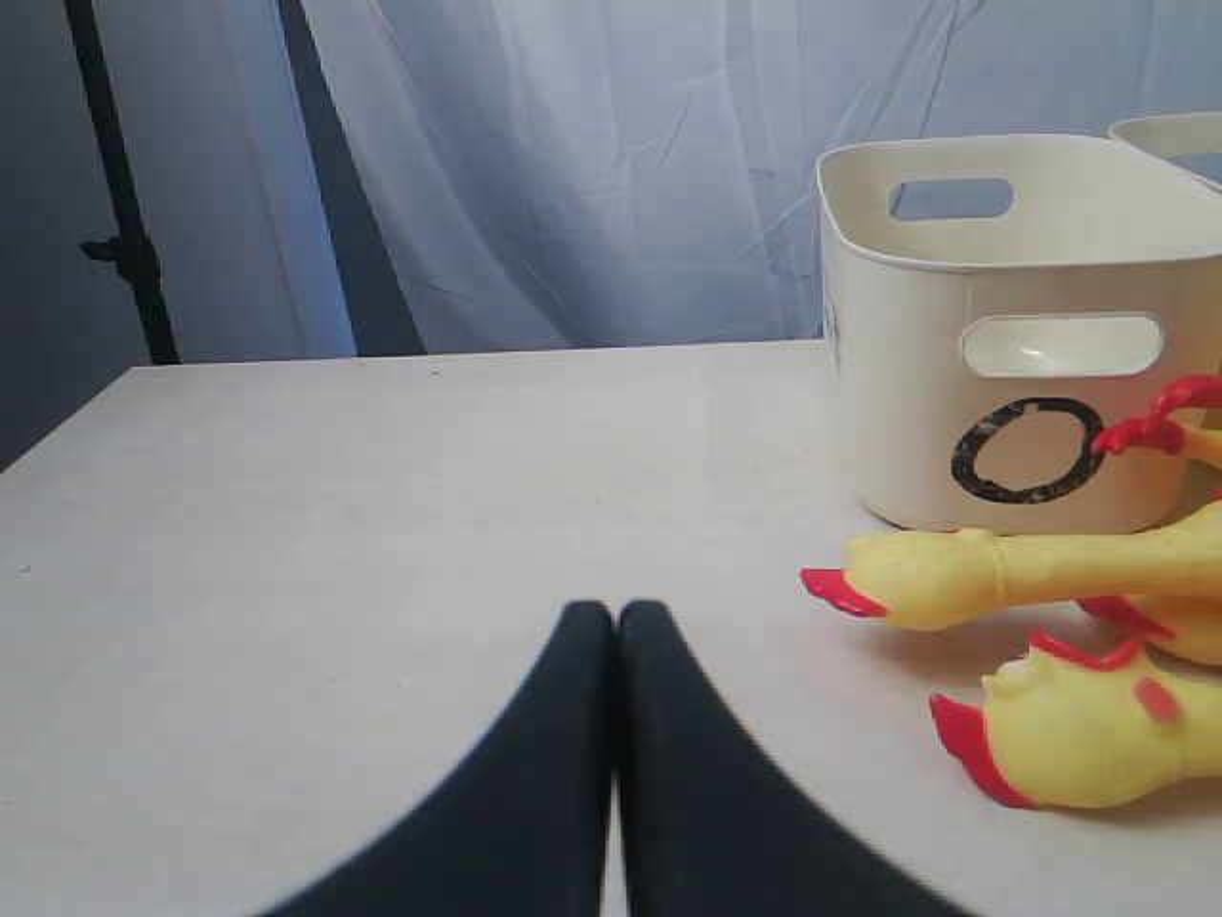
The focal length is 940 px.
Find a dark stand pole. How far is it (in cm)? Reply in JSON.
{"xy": [128, 249], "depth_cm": 80.7}
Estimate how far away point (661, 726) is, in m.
0.085
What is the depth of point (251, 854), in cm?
33.7
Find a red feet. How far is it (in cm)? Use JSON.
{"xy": [825, 583], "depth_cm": 38.3}
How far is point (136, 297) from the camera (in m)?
0.828
